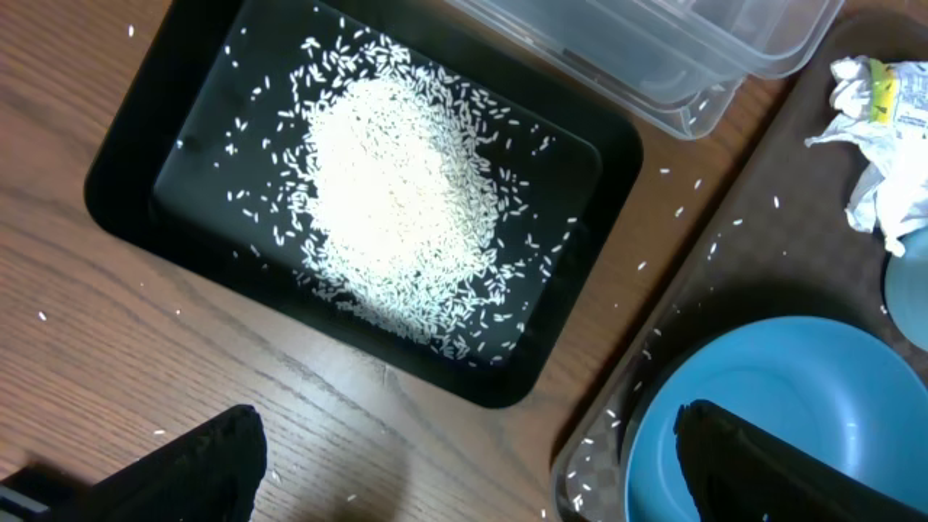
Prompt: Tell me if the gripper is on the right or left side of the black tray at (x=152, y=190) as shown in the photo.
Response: Right

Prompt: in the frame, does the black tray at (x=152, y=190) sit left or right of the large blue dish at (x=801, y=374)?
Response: Left

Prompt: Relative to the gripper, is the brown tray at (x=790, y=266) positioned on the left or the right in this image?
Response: Right

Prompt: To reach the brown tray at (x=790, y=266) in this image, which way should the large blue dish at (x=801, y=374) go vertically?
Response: Up

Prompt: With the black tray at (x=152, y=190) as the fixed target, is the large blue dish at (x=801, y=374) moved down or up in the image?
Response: Up

